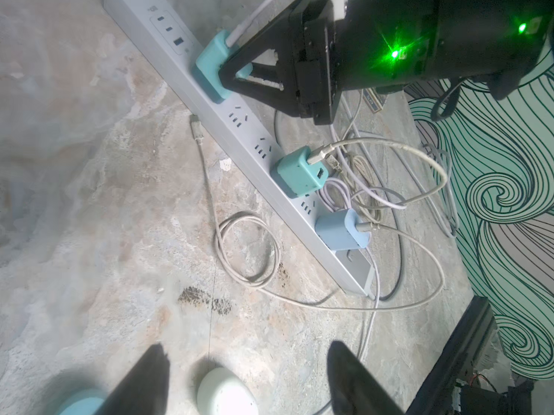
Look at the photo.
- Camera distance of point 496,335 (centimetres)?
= 66.6
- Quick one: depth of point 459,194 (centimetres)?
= 68.9
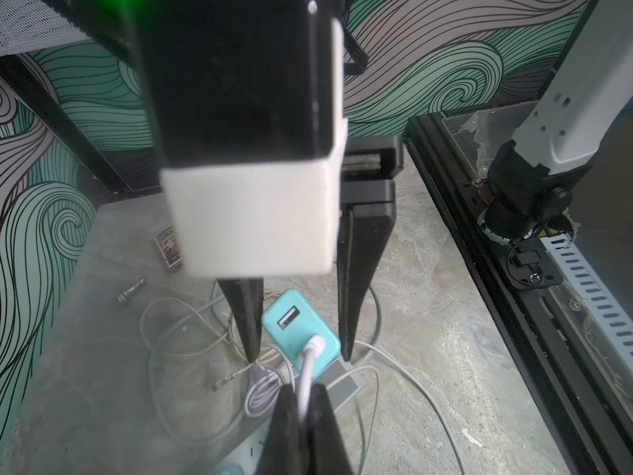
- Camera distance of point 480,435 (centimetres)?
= 31.3
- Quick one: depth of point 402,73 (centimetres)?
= 55.2
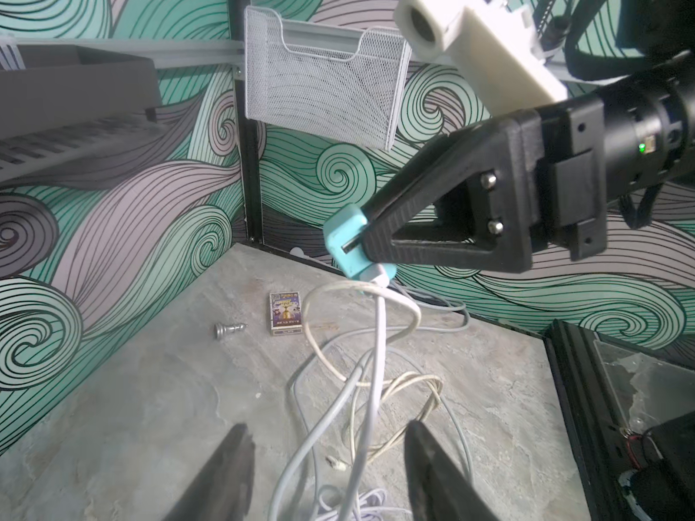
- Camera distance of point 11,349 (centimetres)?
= 33.8
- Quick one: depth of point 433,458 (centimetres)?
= 7.6
